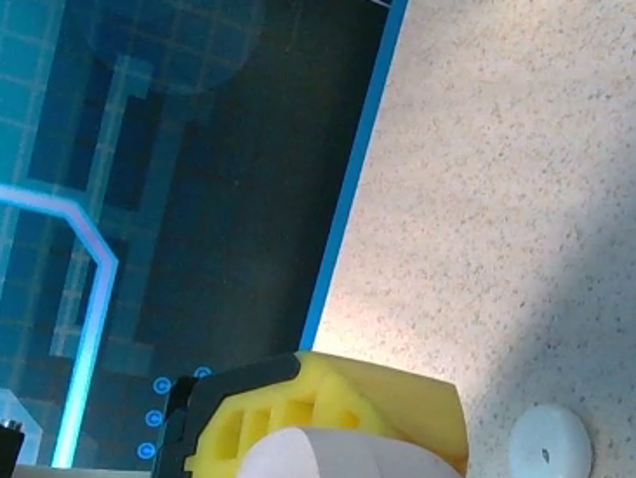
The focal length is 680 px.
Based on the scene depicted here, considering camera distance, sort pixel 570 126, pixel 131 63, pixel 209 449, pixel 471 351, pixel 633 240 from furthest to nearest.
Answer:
pixel 131 63
pixel 471 351
pixel 570 126
pixel 633 240
pixel 209 449

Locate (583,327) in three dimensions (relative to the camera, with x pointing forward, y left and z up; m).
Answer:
(0.343, -0.138, -0.046)

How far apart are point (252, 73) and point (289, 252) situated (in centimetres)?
18.8

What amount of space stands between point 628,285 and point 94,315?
524 millimetres

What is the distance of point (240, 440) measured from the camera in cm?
13.5

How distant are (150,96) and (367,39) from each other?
0.776 ft

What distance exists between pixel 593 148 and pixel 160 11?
1.501ft

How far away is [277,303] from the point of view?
746 mm

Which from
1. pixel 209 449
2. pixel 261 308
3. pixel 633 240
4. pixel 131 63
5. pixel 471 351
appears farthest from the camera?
pixel 261 308

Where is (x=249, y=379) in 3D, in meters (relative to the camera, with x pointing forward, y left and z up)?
(0.141, 0.014, -0.029)

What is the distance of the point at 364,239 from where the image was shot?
0.636 metres

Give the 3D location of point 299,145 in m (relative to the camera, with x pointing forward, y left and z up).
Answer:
(0.733, 0.018, 0.098)

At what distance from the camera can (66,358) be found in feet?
2.237

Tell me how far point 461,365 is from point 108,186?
1.323ft

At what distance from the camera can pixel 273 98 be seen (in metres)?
0.718

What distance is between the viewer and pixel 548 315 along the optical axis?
0.370 meters

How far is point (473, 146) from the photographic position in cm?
49.2

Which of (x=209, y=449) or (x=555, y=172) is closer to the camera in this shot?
(x=209, y=449)

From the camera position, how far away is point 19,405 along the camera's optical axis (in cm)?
67.3

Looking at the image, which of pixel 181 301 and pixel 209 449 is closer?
pixel 209 449

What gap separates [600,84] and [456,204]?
0.143 m

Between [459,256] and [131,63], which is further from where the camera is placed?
[131,63]

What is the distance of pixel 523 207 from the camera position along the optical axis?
417 mm
